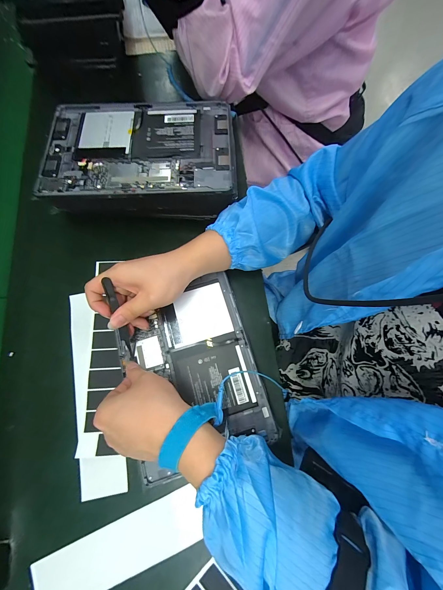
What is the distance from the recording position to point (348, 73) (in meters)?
0.444

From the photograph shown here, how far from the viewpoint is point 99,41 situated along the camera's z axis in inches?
16.57

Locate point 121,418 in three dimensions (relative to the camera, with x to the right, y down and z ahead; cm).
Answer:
(-9.3, 11.5, 21.7)

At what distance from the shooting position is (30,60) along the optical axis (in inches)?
17.16

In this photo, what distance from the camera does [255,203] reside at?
1.040 feet

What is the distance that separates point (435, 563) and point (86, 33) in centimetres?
75.6

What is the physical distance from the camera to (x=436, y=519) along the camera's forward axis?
140 millimetres

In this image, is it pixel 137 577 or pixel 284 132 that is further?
pixel 284 132

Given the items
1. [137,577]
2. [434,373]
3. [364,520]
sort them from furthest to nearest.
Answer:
[137,577]
[364,520]
[434,373]

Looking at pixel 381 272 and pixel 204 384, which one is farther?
pixel 204 384

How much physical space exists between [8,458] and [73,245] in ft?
0.967

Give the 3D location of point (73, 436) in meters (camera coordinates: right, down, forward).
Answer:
(-0.193, 0.185, 0.306)

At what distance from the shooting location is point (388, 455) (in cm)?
18.0

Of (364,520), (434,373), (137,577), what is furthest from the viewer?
(137,577)

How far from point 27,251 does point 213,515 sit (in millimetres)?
418

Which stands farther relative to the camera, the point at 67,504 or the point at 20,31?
the point at 20,31

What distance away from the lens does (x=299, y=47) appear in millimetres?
382

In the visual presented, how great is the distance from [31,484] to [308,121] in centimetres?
77.7

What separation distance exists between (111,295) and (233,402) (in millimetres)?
196

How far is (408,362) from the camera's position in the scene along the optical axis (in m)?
0.189

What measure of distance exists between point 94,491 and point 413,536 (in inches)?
12.79

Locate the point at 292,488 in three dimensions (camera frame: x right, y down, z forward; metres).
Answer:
(0.060, 0.166, 0.200)

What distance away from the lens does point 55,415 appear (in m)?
0.312
